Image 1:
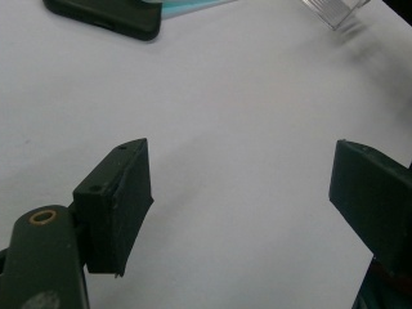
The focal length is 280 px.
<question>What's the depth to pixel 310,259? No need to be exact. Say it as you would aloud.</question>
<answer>seventeen centimetres</answer>
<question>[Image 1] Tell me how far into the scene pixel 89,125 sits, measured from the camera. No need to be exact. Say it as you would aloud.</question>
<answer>sixteen centimetres</answer>
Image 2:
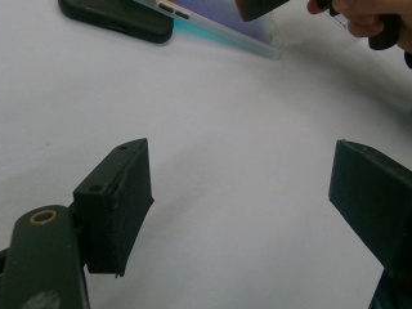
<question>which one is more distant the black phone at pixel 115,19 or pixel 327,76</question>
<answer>pixel 327,76</answer>
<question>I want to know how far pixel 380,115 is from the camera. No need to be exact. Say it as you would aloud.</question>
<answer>twenty-eight centimetres</answer>
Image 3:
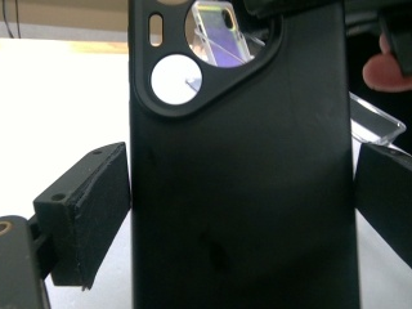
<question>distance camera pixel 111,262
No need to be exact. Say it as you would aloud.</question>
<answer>seventeen centimetres</answer>
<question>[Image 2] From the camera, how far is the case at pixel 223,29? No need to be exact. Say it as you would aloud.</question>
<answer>twenty-three centimetres</answer>
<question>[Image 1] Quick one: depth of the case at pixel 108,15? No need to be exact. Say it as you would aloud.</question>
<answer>nineteen centimetres</answer>
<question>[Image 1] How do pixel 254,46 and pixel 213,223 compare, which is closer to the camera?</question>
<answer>pixel 213,223</answer>
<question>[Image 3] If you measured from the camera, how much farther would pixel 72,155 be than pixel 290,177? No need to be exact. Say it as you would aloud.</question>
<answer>fifteen centimetres</answer>
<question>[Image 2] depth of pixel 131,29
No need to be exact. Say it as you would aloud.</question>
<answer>twenty centimetres</answer>
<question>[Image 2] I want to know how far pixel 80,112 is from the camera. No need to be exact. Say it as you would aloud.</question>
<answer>sixteen centimetres</answer>
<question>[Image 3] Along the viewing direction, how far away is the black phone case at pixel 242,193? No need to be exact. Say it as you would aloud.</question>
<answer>nine centimetres</answer>
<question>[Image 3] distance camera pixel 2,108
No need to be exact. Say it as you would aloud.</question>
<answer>twenty-six centimetres</answer>
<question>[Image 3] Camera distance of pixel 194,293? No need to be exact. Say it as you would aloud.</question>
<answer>eight centimetres</answer>
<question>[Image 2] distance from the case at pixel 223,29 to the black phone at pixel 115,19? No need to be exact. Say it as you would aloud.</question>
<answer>nine centimetres</answer>
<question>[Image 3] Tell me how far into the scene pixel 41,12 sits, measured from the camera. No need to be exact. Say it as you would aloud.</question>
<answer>one hundred thirty-five centimetres</answer>
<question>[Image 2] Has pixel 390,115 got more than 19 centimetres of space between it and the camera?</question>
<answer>yes</answer>
